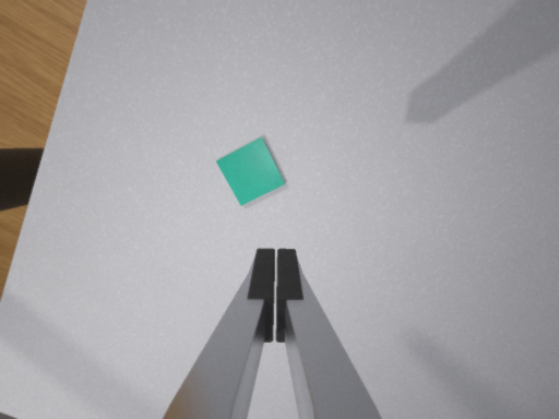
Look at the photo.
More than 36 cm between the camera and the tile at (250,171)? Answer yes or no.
No.
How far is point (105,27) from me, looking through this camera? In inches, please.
7.4 in.
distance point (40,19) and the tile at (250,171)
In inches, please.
50.6 in.
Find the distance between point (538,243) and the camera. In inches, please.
9.2 in.
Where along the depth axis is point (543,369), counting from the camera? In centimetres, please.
27.7 cm.
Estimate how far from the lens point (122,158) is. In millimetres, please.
216 mm.
